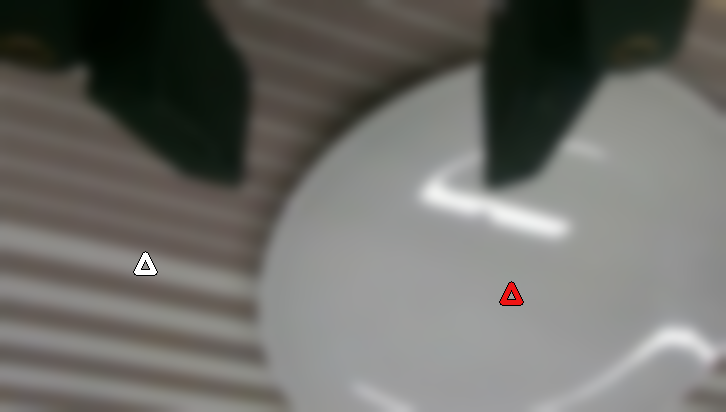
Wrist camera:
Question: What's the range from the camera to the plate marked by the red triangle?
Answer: about 0.221 m

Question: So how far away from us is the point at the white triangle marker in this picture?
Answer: about 0.210 m

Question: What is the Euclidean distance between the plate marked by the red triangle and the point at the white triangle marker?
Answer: about 0.145 m

